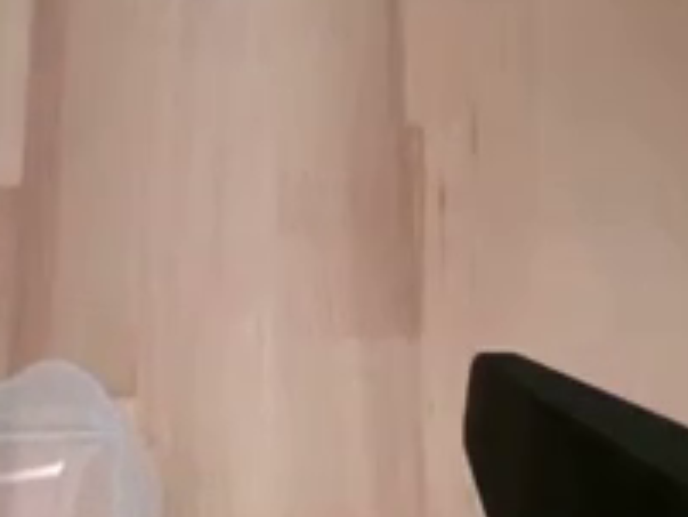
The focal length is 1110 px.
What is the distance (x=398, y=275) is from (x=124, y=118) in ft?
0.37

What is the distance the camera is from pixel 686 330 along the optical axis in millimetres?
365

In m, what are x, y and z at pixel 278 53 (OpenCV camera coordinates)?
(-0.024, -0.074, 0.401)

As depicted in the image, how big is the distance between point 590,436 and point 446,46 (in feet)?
1.03

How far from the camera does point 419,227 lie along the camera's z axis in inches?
14.96

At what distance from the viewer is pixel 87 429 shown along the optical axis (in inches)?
14.53

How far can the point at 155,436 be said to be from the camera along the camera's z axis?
36.7cm

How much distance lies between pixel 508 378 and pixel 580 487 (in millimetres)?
14

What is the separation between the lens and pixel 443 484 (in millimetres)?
357

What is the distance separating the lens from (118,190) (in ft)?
1.28

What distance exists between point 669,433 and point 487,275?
0.28 m

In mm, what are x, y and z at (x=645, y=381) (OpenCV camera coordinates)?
(86, 36, 362)

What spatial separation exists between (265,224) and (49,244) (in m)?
0.08

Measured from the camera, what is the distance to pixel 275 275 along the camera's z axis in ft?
1.24

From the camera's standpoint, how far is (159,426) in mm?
367

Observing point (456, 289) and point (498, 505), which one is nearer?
point (498, 505)

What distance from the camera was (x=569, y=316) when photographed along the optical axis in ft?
1.21

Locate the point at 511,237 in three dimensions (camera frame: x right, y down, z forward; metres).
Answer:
(0.050, -0.007, 0.377)

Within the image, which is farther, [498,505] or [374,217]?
[374,217]

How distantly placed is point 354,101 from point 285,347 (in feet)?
0.29
